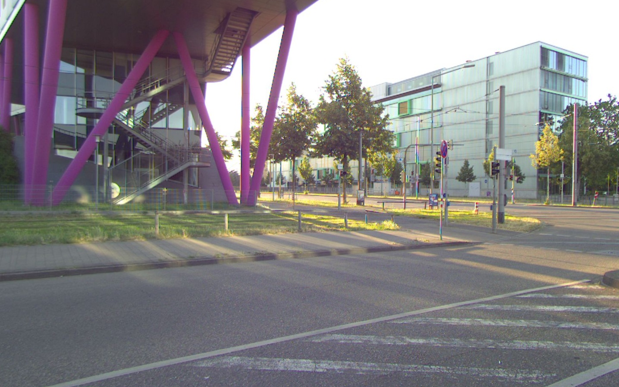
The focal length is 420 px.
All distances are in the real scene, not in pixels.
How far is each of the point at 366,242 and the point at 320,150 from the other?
92.6 feet

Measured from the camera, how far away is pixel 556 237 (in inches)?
582

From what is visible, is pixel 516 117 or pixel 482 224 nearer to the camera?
pixel 482 224

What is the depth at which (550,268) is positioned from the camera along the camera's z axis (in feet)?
27.9

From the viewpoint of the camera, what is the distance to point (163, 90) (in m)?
35.2

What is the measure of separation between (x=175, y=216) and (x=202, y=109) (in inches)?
536

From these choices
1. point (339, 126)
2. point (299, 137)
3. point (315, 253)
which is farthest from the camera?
point (299, 137)

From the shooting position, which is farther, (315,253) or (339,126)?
(339,126)

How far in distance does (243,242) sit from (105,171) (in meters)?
22.8

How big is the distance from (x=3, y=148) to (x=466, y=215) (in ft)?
106

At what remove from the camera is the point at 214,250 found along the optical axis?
391 inches

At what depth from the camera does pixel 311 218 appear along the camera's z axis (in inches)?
788

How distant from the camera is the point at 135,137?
32.7m

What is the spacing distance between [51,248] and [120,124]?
24615mm

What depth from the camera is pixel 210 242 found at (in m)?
11.2

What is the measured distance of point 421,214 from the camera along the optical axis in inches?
941

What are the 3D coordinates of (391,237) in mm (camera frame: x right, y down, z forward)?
(2591, 1346, 13357)

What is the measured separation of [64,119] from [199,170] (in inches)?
484

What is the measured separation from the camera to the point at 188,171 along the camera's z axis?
119 feet

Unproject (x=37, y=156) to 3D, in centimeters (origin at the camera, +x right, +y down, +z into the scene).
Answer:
(-1513, -199, 2402)

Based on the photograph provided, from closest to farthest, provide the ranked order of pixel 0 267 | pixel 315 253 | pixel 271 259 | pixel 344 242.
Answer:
pixel 0 267 → pixel 271 259 → pixel 315 253 → pixel 344 242

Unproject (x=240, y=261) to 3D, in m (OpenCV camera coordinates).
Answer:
(-1.54, 1.45, 9.51)

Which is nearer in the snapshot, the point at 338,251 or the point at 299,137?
the point at 338,251
